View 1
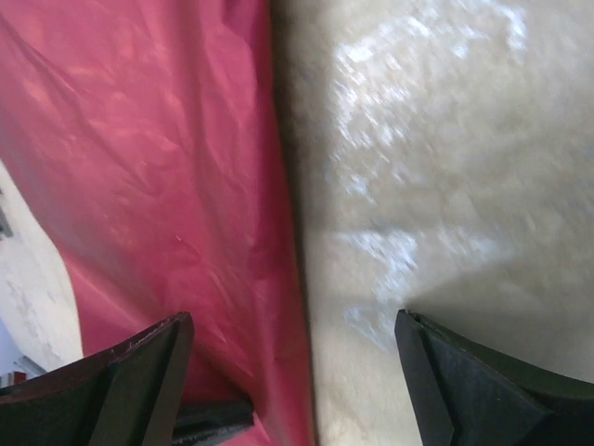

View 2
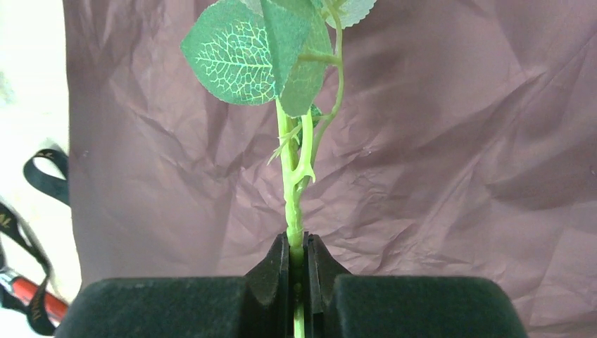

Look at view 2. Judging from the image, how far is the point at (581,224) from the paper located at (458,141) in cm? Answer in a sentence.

A string stretched from the point at (581,224) to the paper located at (458,141) would measure 7.4cm.

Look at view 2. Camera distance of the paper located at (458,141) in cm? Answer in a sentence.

From the look of it, the paper located at (458,141) is 15.2cm from the camera.

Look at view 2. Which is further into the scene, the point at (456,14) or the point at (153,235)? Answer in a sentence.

Of the point at (456,14) and the point at (153,235), the one farther from the camera is the point at (153,235).

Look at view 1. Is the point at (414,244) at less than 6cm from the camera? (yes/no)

No

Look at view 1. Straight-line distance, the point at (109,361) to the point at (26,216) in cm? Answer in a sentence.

Measured point to point, the point at (109,361) and the point at (26,216) are 36.1cm apart.

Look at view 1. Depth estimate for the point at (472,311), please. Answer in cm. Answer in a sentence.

The range from the camera to the point at (472,311) is 13.2cm.

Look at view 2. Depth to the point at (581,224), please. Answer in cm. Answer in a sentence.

Seen from the camera, the point at (581,224) lies at a depth of 15.0cm.

